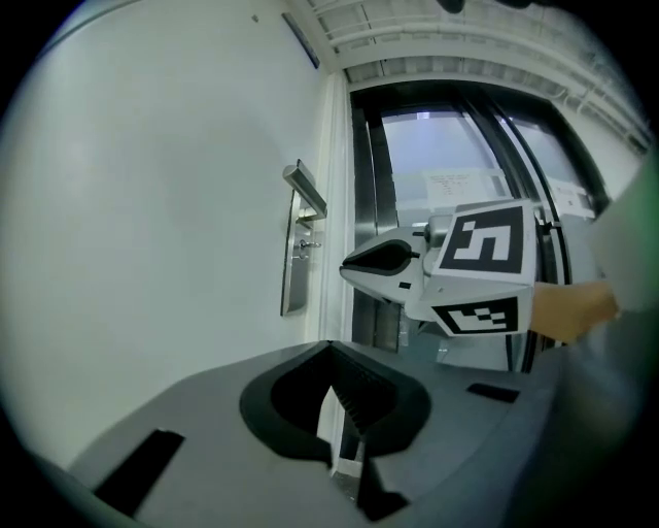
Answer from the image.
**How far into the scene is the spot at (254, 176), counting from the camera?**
0.202 m

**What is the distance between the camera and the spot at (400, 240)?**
0.170 m

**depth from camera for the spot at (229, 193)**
0.166 m

